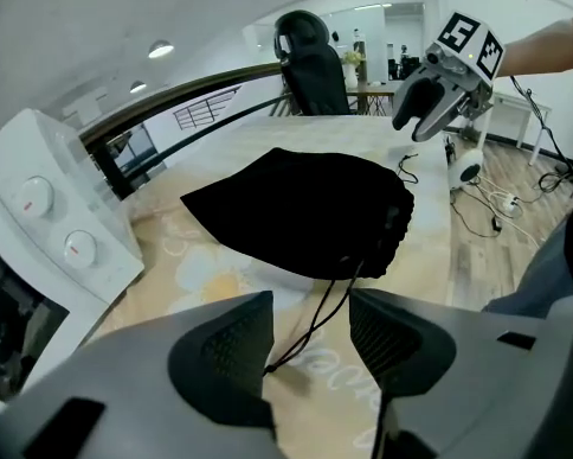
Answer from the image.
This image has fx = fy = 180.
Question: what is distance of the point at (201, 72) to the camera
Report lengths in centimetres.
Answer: 359.0

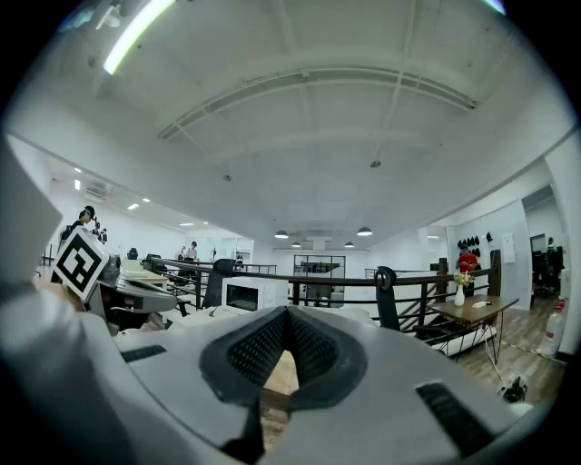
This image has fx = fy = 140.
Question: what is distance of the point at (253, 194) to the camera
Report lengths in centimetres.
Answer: 422.8

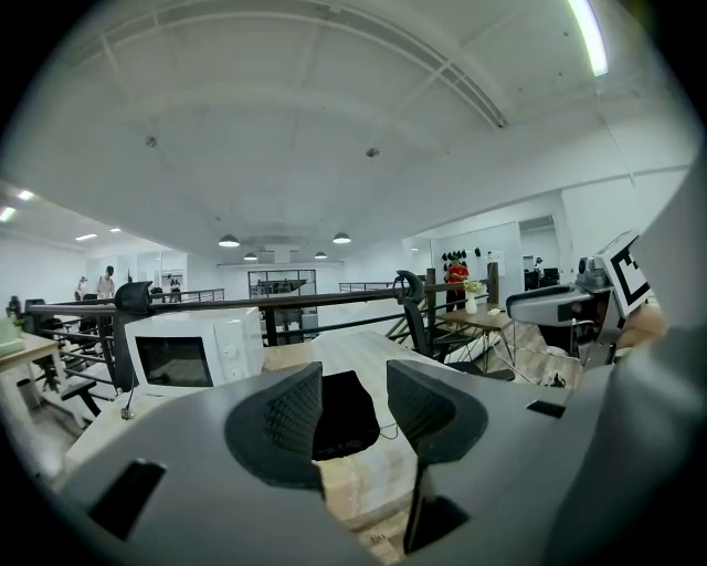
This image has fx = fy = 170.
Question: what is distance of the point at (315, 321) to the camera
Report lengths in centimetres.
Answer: 747.6

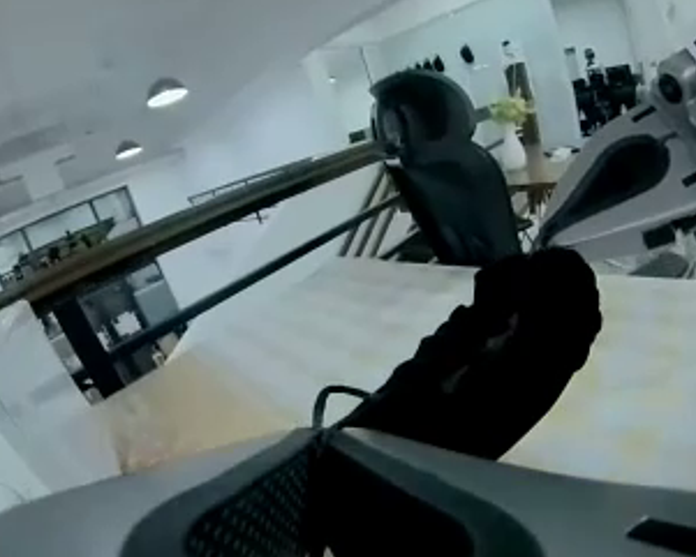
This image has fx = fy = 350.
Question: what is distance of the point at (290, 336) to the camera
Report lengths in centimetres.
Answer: 63.1

